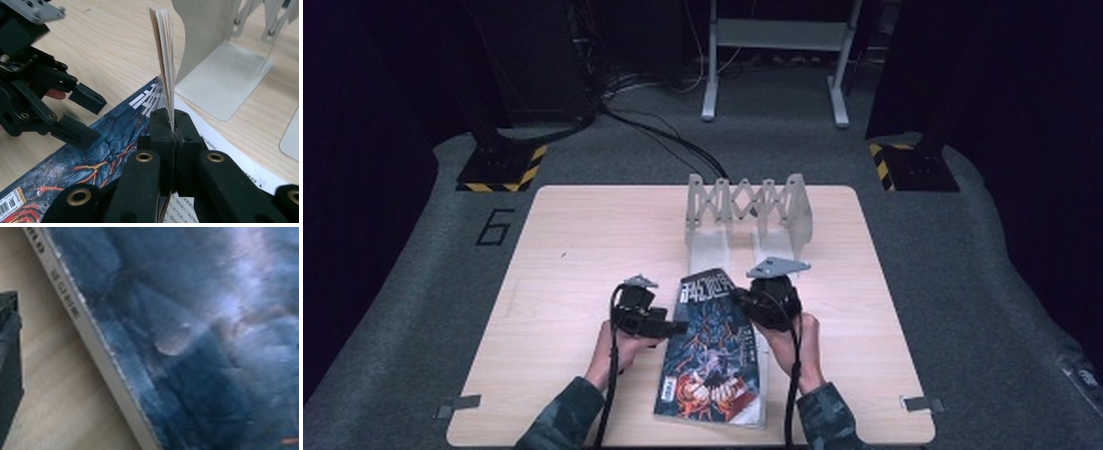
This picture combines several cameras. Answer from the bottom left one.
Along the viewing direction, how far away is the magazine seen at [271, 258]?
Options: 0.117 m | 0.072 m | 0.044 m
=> 0.117 m
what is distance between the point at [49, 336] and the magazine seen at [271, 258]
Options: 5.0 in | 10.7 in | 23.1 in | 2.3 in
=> 2.3 in
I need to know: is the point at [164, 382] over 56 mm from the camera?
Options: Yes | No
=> Yes
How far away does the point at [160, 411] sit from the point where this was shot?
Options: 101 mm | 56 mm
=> 101 mm
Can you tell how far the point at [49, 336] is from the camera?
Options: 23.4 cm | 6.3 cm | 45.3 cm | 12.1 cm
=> 12.1 cm
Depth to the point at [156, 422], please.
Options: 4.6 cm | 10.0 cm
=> 10.0 cm
